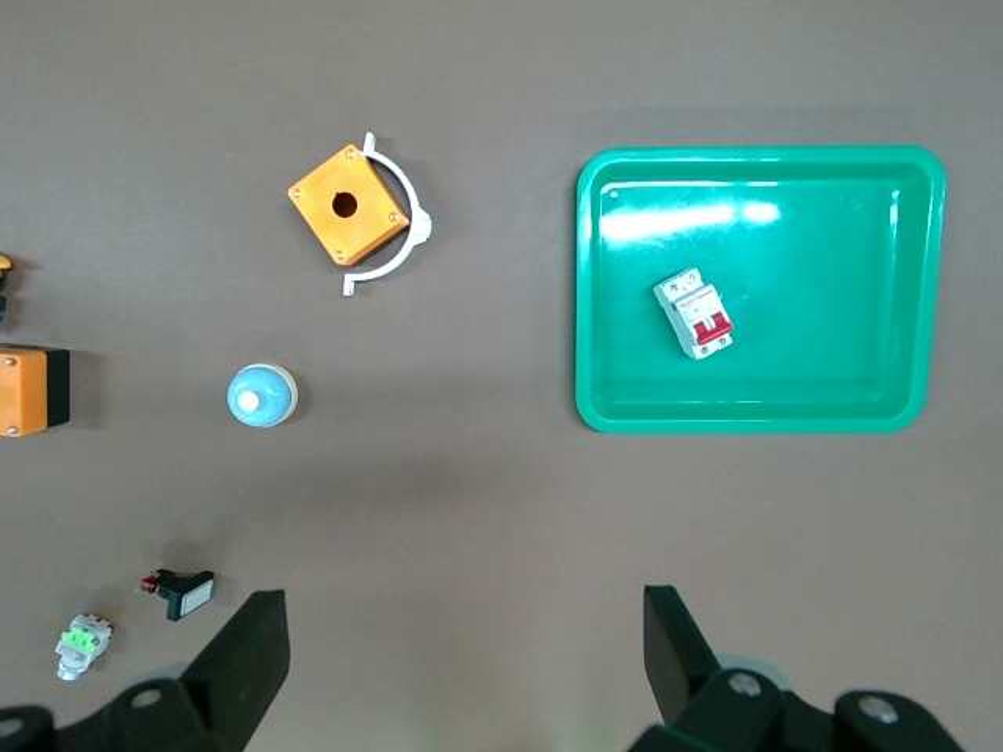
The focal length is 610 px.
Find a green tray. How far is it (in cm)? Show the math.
Location: (604, 392)
Edge pixels: (575, 289), (936, 289)
Apparent size = 936 - 575 = 361 px
Physical size ≈ 33.2 cm
Depth = focal length × physical size / apparent size = 610 × 33.2 / 361 = 56.1 cm
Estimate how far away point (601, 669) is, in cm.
64.8
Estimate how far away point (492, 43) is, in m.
0.555
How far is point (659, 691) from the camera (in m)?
0.132
